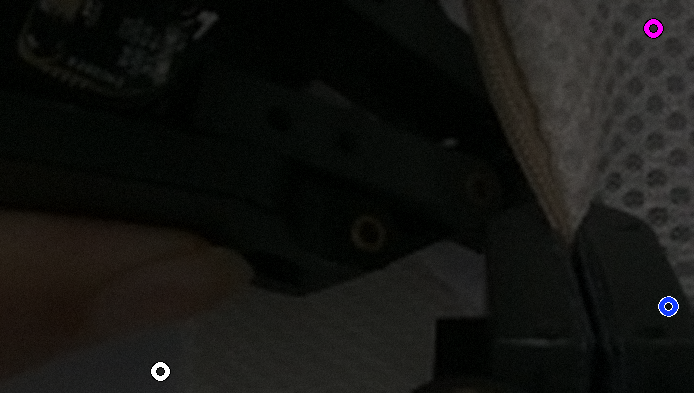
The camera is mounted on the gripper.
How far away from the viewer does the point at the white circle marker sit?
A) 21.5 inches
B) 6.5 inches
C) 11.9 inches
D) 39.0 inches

B)

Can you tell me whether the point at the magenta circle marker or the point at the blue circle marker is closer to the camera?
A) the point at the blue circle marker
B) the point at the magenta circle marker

A)

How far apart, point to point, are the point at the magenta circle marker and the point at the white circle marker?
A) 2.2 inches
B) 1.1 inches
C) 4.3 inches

C)

